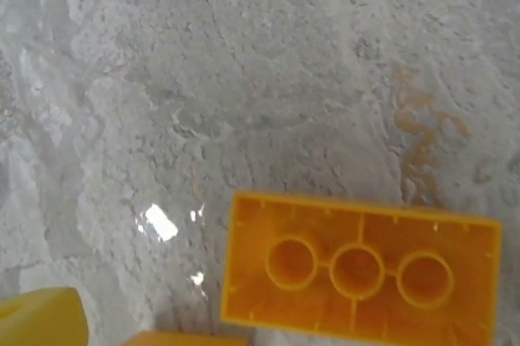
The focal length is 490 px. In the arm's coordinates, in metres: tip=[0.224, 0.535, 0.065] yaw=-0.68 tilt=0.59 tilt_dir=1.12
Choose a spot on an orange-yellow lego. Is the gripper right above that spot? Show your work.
Orange-yellow lego: at (399, 276)
Going straight down, the gripper lands at: (337, 280)
Gap right in the picture ~ 0.015 m
Gap up in the picture ~ 0.001 m
Picture right, in the arm's axes = (cos(yaw), sin(yaw)) = (cos(-0.68), sin(-0.68)) = (0.778, -0.629)
Picture up, in the arm's axes = (-sin(yaw), cos(yaw)) = (0.629, 0.778)
Move = gap right * picture right + gap up * picture up = 0.015 * (0.778, -0.629) + 0.001 * (0.629, 0.778) = (0.012, -0.009) m
Target = tip + move = (0.224, 0.535) + (0.012, -0.009) = (0.236, 0.526) m
Length of the move = sqrt(0.012**2 + (-0.009)**2) = 0.015 m
Lined up (within 0.02 m)? 0.015 < 0.02, so yes
